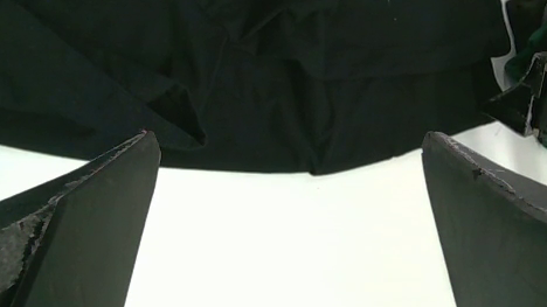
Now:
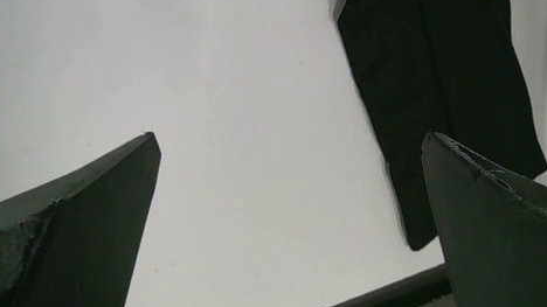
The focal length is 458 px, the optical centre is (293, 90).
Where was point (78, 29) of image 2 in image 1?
hidden
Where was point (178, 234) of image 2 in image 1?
out of view
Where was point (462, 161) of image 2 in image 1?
on the gripper
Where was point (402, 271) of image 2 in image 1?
out of view
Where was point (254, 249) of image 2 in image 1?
out of view
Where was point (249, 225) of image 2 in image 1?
out of view
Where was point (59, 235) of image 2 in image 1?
on the gripper
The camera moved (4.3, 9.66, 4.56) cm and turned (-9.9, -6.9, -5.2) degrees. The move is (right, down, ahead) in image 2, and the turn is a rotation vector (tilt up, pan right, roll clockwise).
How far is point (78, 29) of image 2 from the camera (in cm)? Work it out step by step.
In image 1: hidden, so can't triangulate
Depth by eye ≈ 33.3 cm
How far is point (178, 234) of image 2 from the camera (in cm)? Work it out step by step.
In image 1: out of view, so can't triangulate
Depth by eye ≈ 38.8 cm
